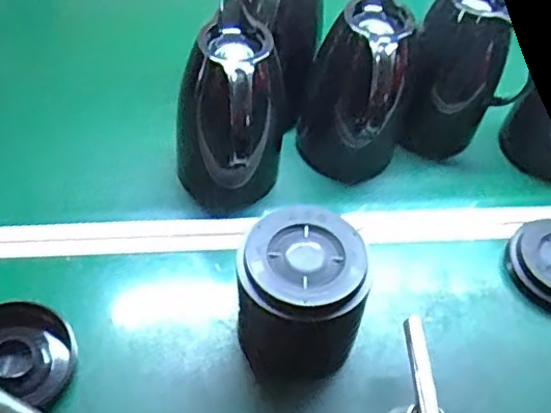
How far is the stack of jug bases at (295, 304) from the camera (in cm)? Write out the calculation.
Edges: (303, 206), (303, 380)
Real span ≈ 17.0 cm
Span in pixels = 380 - 206 = 174 px
Focal length ≈ 630 px
Depth = focal length * real span / span in pixels = 630 * 17.0 / 174 = 61.6 cm
